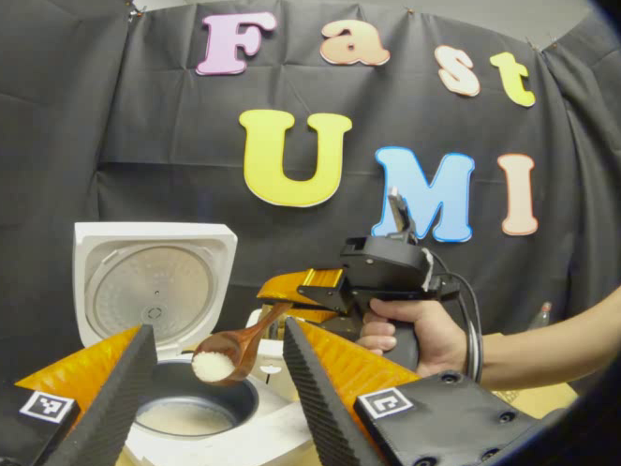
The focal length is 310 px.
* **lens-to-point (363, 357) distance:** 12 cm
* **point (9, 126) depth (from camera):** 43 cm
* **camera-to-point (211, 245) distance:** 45 cm
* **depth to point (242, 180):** 91 cm
